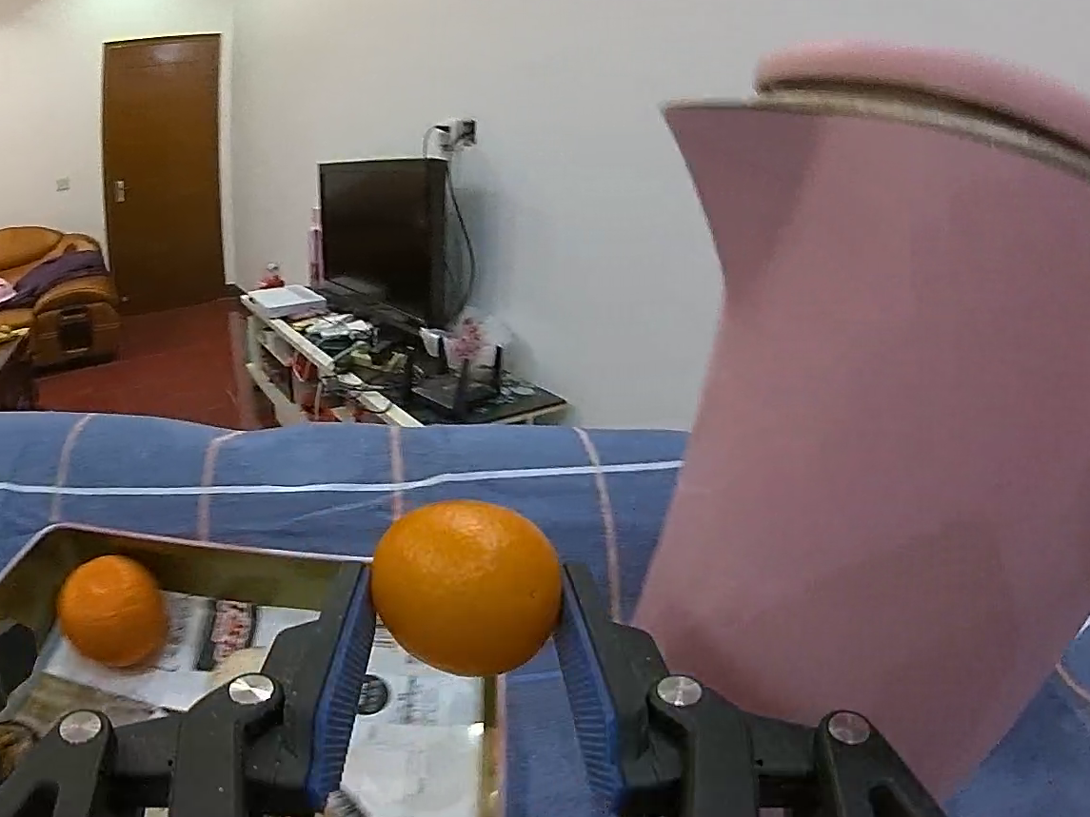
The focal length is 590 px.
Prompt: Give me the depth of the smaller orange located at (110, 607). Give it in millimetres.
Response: 189 millimetres.

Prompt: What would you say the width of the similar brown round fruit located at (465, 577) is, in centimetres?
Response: 3.6 centimetres.

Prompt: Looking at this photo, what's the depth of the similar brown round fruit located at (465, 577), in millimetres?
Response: 102 millimetres.

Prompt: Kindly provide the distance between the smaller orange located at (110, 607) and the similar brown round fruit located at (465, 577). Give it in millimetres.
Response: 166 millimetres.

